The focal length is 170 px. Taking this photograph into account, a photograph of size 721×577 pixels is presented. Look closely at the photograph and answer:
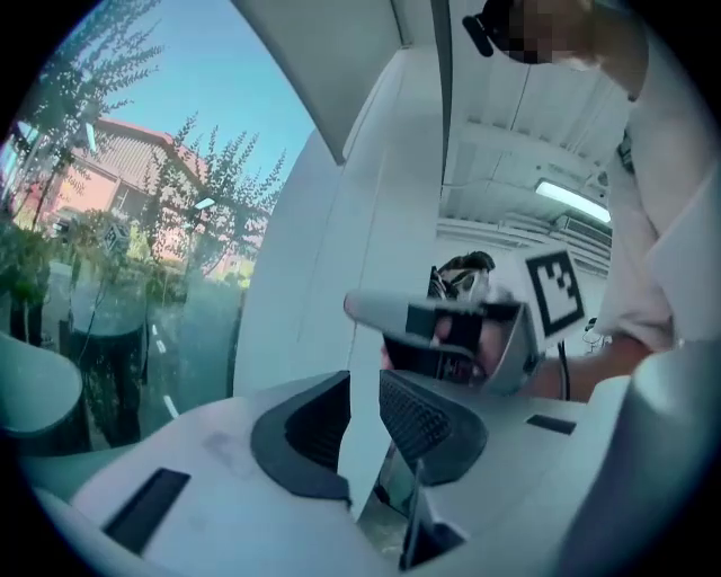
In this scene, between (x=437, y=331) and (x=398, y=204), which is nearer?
(x=437, y=331)

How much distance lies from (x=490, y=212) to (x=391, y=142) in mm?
2609

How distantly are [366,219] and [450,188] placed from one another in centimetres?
205.7

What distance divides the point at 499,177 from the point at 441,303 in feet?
7.74

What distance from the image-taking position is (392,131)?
0.28 metres

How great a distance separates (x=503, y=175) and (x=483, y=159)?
315 mm

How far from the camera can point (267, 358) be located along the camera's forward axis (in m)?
0.30

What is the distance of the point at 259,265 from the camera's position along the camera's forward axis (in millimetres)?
342

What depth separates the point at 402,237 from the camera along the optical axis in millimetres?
242

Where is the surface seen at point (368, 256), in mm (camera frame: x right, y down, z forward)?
(9, -49, 251)

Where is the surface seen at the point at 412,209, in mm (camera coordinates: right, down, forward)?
(78, -124, 244)

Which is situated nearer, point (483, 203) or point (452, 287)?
point (452, 287)

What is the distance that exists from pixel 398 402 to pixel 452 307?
0.06 meters

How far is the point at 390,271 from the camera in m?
0.24

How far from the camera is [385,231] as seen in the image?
0.25 m

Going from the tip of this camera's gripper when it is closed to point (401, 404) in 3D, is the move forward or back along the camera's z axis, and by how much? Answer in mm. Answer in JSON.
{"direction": "back", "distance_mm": 34}

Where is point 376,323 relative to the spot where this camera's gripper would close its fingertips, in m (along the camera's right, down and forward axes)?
(0.002, -0.028, 0.012)

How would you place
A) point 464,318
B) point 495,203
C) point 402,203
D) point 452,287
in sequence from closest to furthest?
point 464,318, point 402,203, point 452,287, point 495,203

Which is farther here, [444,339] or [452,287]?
[452,287]

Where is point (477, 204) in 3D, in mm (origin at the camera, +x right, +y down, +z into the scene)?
(1592, -1178, 1970)

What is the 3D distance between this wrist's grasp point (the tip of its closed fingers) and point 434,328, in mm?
48

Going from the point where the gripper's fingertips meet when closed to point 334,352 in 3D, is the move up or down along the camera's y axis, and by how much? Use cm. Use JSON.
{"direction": "down", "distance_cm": 4.5}

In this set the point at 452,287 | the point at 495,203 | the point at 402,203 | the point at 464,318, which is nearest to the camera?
the point at 464,318

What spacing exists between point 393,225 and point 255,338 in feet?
1.14

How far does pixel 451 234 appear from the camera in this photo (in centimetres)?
230.1

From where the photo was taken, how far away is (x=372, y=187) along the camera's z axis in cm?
27.1

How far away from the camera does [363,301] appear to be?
0.13 metres
